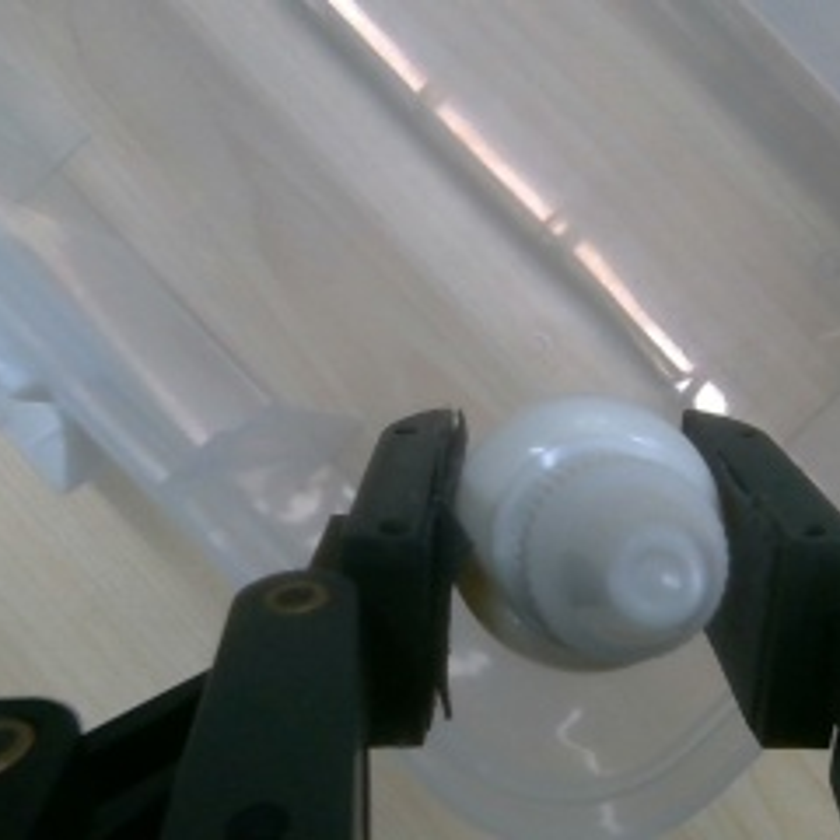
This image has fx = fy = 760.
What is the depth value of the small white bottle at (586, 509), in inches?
3

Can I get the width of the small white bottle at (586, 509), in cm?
3

